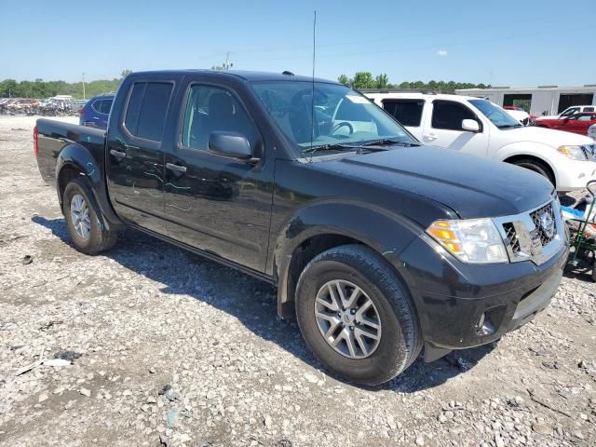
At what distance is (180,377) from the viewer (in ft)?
9.68

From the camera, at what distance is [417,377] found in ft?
9.89

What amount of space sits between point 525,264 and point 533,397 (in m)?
0.92

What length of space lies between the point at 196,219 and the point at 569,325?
10.2 ft

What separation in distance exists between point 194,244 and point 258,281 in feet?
2.88

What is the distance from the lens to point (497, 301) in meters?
2.42

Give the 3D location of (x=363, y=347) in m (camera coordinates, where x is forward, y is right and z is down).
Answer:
(2.77, 0.39, 0.75)

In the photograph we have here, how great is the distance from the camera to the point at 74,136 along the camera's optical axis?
4867mm

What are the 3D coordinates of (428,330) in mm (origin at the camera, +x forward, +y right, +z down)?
(2475, 701, 571)

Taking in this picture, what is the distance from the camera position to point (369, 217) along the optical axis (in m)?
2.61

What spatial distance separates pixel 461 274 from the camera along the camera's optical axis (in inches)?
91.9

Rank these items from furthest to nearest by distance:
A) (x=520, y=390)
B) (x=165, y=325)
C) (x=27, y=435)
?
(x=165, y=325), (x=520, y=390), (x=27, y=435)

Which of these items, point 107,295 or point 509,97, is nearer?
point 107,295

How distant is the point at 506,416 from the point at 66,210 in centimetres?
477

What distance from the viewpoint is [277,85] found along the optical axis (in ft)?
11.8

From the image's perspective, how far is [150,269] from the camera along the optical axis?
15.6ft

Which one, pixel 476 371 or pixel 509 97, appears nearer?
pixel 476 371

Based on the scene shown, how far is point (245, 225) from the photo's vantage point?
3293 millimetres

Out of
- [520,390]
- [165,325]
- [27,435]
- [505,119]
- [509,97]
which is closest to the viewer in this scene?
[27,435]

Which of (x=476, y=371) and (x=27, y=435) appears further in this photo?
(x=476, y=371)

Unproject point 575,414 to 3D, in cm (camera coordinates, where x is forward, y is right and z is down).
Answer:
(267, 160, 110)

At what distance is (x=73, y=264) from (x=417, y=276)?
3880mm

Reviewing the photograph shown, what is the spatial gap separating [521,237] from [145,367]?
2454 millimetres
